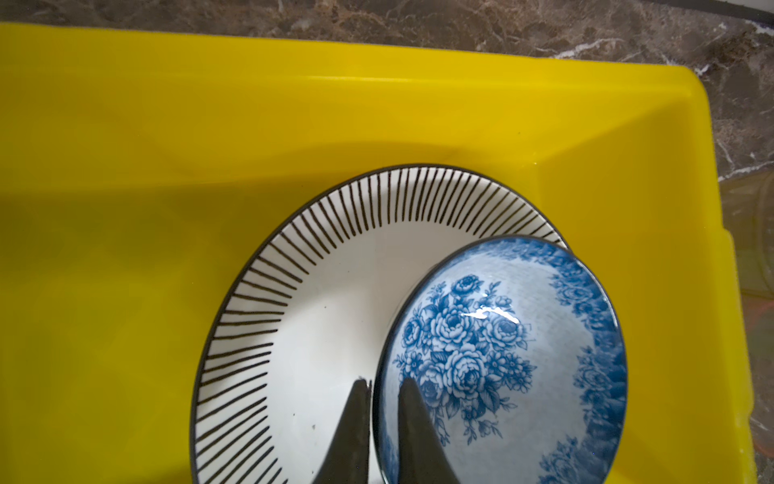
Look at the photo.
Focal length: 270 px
Query: To get the yellow bin located at x=125, y=125 out of the picture by the longest sideways route, do I slide it right or left?
(A) left
(B) right
Result: (B) right
Query: Suppose the picture is shown in a mirror. Does the yellow bin located at x=125, y=125 then appear on the right?
(A) no
(B) yes
Result: (B) yes
